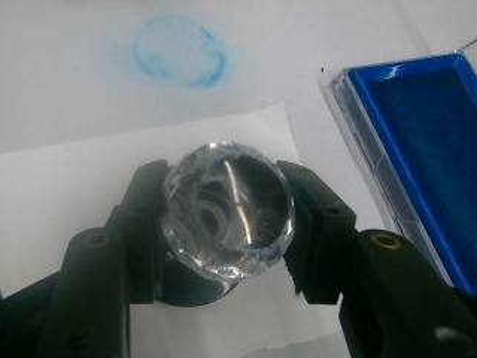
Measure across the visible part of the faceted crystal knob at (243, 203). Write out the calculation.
True size ≈ 3.5 cm
Opposite edges: (169, 241), (286, 182)
Size in the image = √((286 − 169)² + (241 − 182)²) = 131 px
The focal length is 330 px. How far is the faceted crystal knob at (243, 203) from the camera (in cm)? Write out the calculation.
Distance = focal length × true size / size in the image = 330 × 3.5 / 131 = 8.8 cm
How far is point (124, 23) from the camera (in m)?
0.17
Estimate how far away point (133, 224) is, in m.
0.08
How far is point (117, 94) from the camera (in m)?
0.15
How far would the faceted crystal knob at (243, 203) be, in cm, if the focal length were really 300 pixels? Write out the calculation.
Distance = focal length × true size / size in the image = 300 × 3.5 / 131 = 8.0 cm
